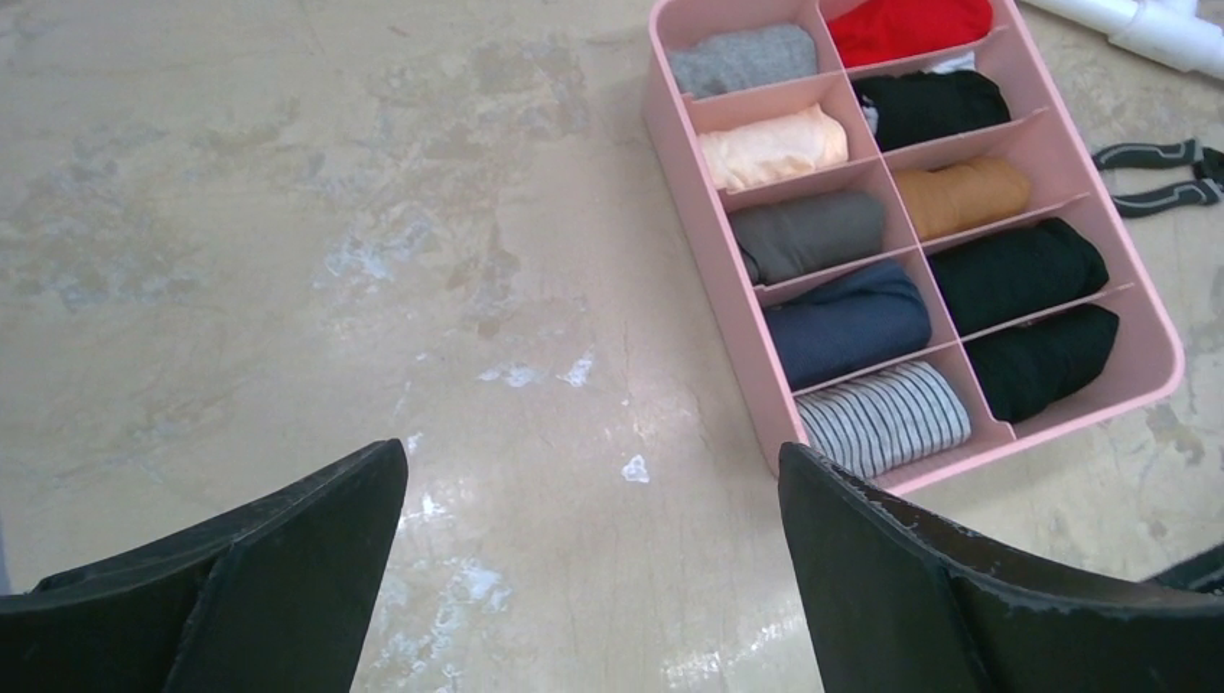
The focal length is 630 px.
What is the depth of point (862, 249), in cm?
37.3
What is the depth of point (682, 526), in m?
0.38
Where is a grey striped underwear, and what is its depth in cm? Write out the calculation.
Position in the image: (885, 419)
Endpoints: (870, 374), (900, 464)
Apparent size = sqrt((900 - 870)^2 + (464 - 374)^2) = 95 px
True size: about 5.2 cm
Distance = focal length * true size / apparent size = 630 * 5.2 / 95 = 34.5 cm
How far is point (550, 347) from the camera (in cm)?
39.2
